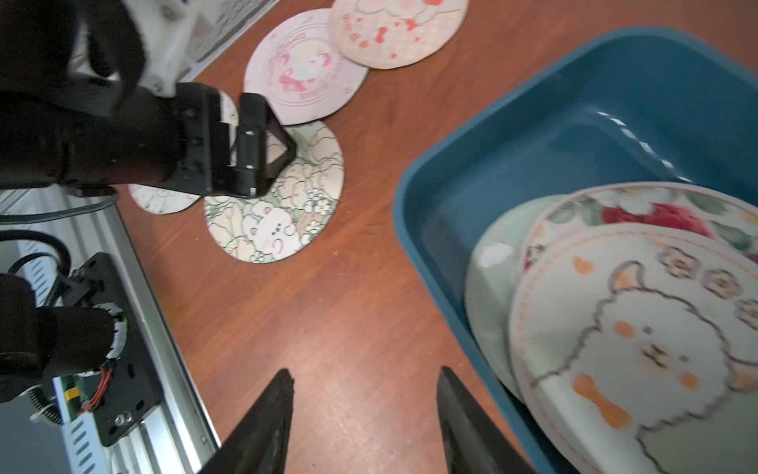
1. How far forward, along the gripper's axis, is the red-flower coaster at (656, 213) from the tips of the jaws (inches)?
Still 4.8 in.
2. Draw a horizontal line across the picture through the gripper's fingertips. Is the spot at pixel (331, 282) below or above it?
In the picture, the spot at pixel (331, 282) is above the gripper's fingertips.
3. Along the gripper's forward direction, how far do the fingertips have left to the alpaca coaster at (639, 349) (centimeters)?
About 6.4 cm along the axis.
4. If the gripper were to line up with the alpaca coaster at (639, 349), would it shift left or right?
Right.
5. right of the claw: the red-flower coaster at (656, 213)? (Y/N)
Y
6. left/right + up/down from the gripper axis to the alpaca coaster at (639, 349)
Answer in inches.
Move 7.0 in to the right and 2.1 in down.
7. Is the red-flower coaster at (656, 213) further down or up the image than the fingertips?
The red-flower coaster at (656, 213) is further up in the image.
